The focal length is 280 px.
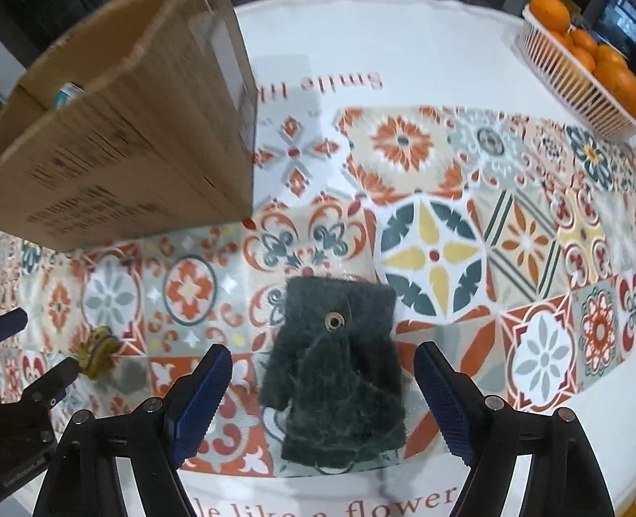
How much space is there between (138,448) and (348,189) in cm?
19.8

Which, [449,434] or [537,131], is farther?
[537,131]

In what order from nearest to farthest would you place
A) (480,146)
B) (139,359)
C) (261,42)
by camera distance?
(139,359) → (480,146) → (261,42)

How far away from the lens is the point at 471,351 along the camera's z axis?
171 mm

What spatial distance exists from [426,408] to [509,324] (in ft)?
0.293

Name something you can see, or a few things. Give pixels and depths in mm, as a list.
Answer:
- dark green fuzzy glove (337,380): 125 mm

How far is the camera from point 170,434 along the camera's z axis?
60 millimetres

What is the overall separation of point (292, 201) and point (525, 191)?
0.207m

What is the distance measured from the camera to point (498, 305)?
17.7 centimetres

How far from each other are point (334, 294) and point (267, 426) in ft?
0.364

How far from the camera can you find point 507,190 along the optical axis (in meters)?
0.198

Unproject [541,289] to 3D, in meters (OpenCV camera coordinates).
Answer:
(0.185, 0.023, 0.176)

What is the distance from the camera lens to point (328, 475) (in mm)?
158

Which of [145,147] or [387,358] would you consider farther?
[387,358]

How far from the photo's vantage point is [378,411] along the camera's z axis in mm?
137

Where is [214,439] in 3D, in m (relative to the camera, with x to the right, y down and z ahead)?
(-0.079, 0.135, 0.168)

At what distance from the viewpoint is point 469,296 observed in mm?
181

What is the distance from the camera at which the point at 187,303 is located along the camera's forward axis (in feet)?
0.633
